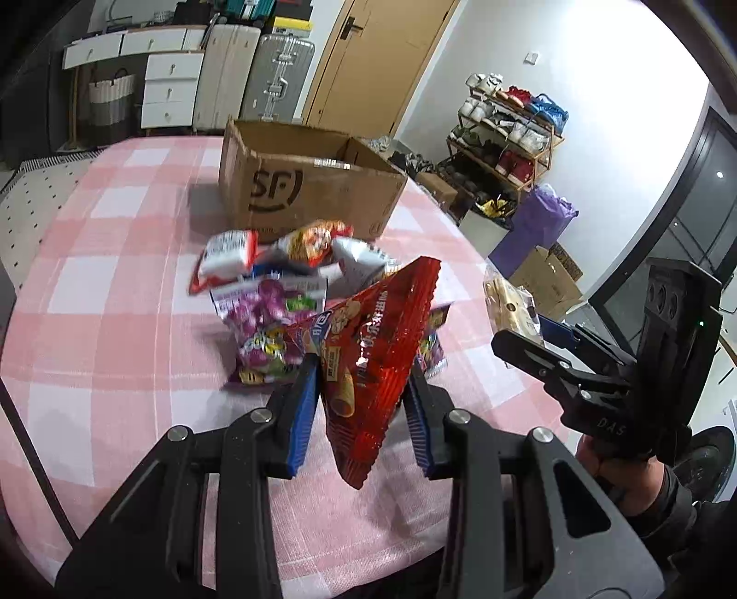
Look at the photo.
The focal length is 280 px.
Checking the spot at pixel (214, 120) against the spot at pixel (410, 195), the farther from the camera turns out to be the spot at pixel (214, 120).
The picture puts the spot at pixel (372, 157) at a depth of 40.4 cm.
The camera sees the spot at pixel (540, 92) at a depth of 158.6 cm.
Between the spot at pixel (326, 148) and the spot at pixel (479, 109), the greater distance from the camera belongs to the spot at pixel (479, 109).
